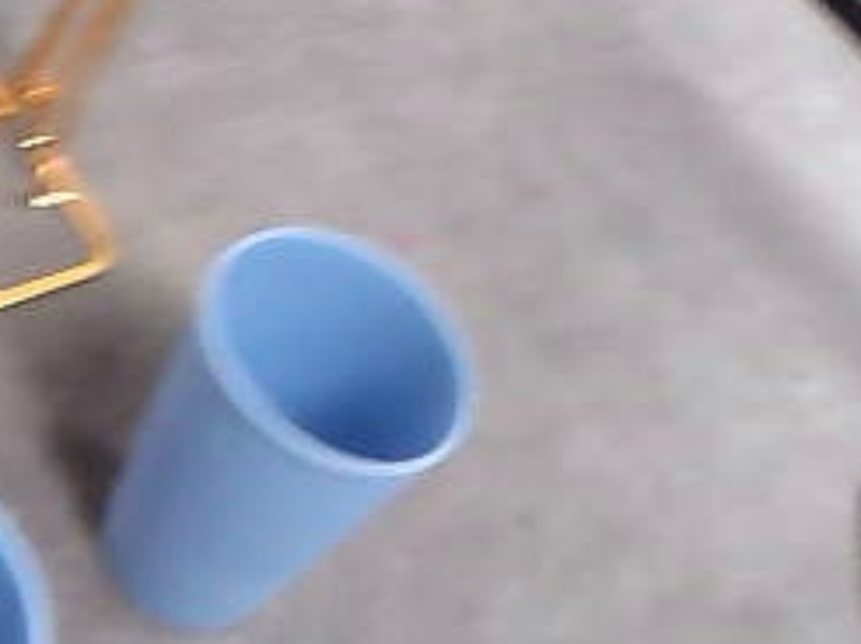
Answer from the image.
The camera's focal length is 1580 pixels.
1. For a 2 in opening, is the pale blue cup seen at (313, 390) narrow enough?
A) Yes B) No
B)
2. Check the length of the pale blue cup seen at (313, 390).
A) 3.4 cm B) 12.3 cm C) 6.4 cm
B)
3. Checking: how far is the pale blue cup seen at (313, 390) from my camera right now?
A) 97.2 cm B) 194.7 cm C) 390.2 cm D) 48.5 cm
D)
